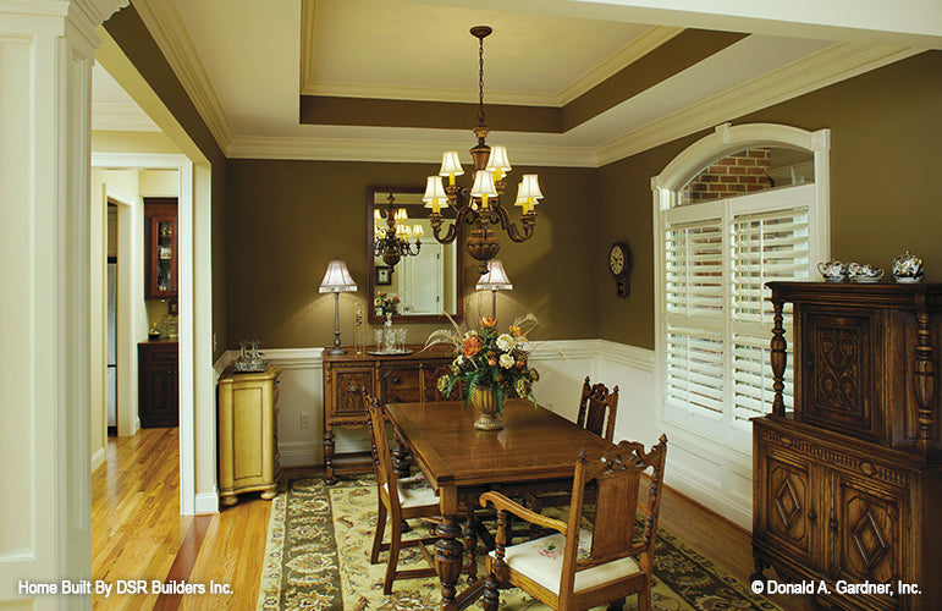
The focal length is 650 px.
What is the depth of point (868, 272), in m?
2.855
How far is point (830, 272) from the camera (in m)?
2.963
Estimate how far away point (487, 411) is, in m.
3.316
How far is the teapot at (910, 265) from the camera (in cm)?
267.0
